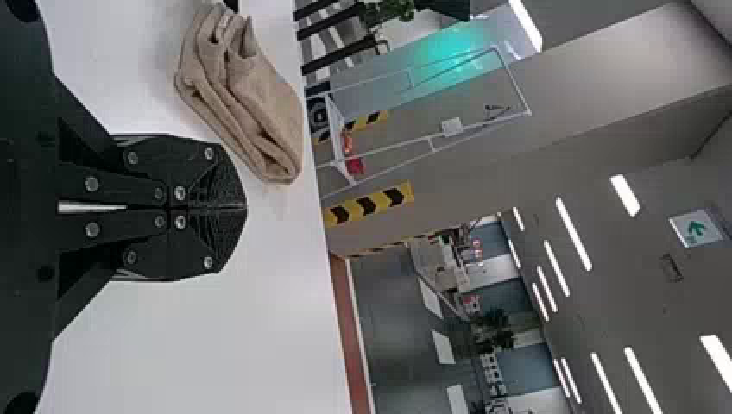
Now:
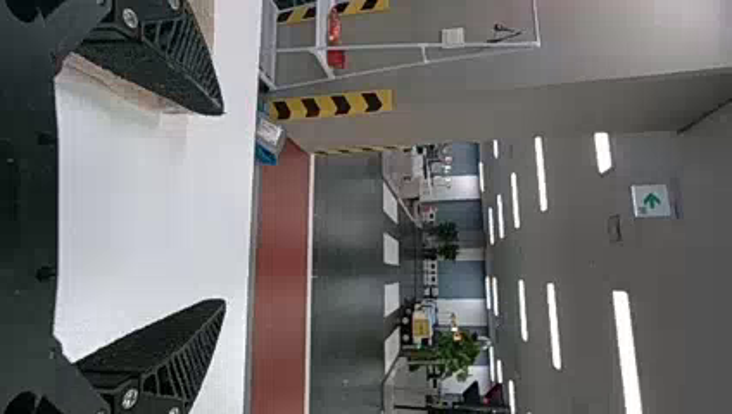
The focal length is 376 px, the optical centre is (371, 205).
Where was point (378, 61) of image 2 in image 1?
[392, 160]
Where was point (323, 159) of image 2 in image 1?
[358, 263]
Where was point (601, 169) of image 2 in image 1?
[631, 212]
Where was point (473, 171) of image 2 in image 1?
[505, 250]
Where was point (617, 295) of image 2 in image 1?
[707, 342]
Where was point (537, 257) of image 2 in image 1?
[601, 322]
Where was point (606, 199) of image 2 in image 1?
[648, 239]
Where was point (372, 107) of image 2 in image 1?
[395, 201]
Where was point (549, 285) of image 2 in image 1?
[627, 350]
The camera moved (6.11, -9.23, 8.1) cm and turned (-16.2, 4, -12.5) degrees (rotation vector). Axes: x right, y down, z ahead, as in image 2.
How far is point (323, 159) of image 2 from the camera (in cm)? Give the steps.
Match in image 1: (358, 263)
Lens distortion: small
Corrected for the turn = (358, 263) rotated by (16.2, -4, 12.5) degrees = (331, 150)
Shift in y = 150 − 159 = -9 px, too small to triangulate
Estimated depth ≈ 363.8 cm
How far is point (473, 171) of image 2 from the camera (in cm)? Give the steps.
Match in image 1: (505, 250)
Lens distortion: small
Corrected for the turn = (505, 250) rotated by (16.2, -4, 12.5) degrees = (475, 169)
Shift in x = 475 − 473 = 2 px, too small to triangulate
Estimated depth ≈ 1456.4 cm
